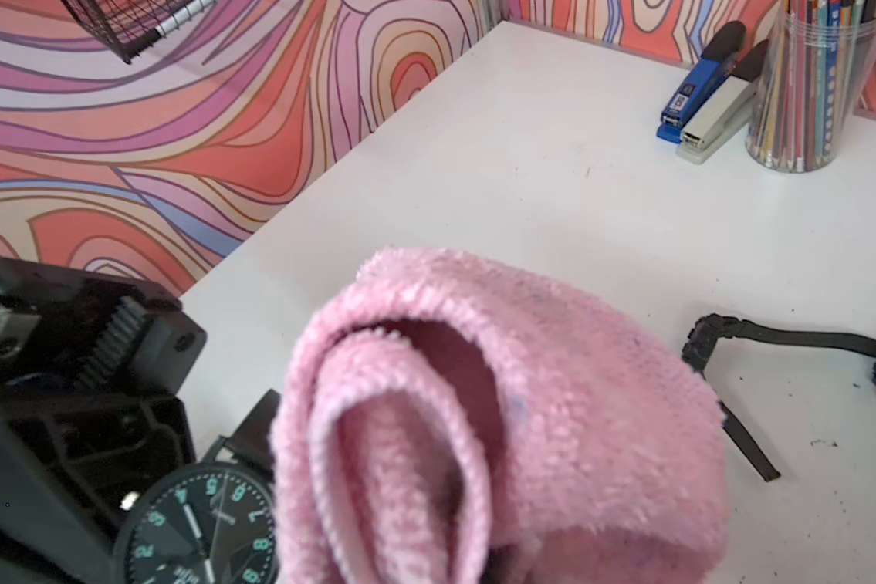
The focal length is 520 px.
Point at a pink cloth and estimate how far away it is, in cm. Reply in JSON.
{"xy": [489, 417], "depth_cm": 8.5}
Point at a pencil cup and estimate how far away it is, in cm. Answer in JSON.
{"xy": [818, 64], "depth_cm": 45.5}
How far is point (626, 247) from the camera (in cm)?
53.3
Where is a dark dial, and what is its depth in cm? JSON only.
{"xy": [201, 546], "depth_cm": 13.6}
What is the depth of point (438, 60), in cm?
85.2
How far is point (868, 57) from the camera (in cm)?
45.1
